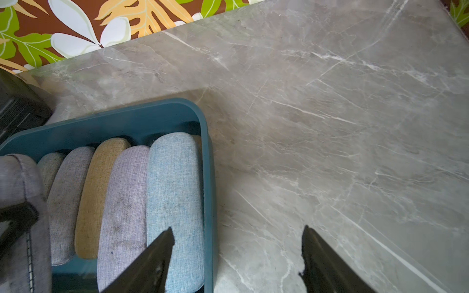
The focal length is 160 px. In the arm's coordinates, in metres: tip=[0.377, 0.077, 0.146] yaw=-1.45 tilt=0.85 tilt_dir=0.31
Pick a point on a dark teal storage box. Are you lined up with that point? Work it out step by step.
Dark teal storage box: at (142, 122)
Where the gripper would land, going straight down: (255, 226)
Error right in the picture ≈ -0.159 m
Error up in the picture ≈ 0.131 m
Picture right, in the arm's axes = (cos(yaw), sin(yaw)) = (cos(-1.45), sin(-1.45)) = (0.121, -0.993)
Picture up, in the arm's axes = (-sin(yaw), cos(yaw)) = (0.993, 0.121)
Move = error right · picture right + error up · picture up = -0.159 · (0.121, -0.993) + 0.131 · (0.993, 0.121) = (0.111, 0.174) m
Target = tip + move = (0.377, 0.077) + (0.111, 0.174) = (0.488, 0.251) m
Length of the move = √(0.111² + 0.174²) = 0.206 m
Lined up (within 0.02 m)? 0.206 ≥ 0.02, so no
